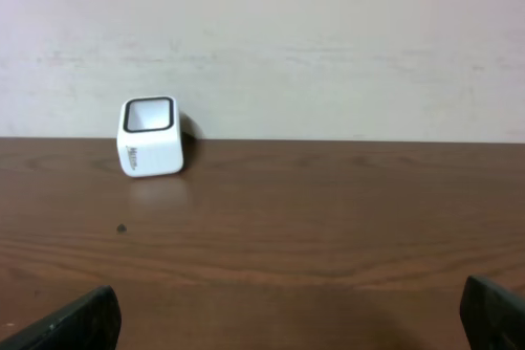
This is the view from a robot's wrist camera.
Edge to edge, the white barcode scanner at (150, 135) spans 3.4 inches.
